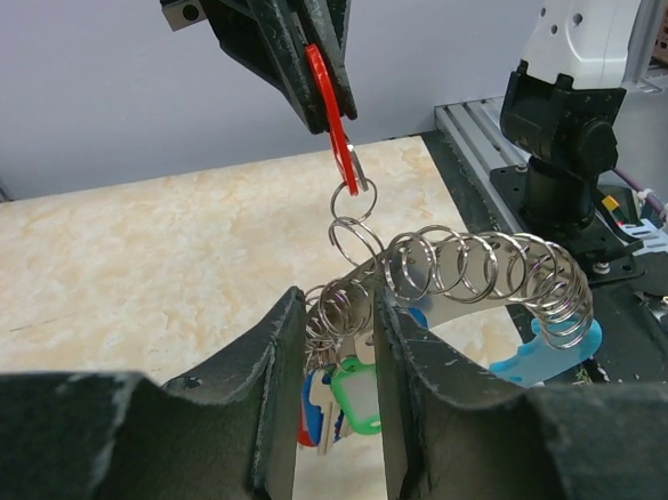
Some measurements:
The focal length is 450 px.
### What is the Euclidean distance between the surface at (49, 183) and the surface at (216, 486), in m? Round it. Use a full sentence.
The Euclidean distance from the surface at (49, 183) to the surface at (216, 486) measures 0.82 metres.

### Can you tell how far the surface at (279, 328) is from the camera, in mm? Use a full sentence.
Relative to the camera, the surface at (279, 328) sits at a depth of 109 millimetres.

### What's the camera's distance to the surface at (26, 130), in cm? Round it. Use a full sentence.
Relative to the camera, the surface at (26, 130) sits at a depth of 67 centimetres.

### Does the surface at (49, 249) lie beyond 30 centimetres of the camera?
yes

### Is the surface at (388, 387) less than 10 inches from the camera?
yes

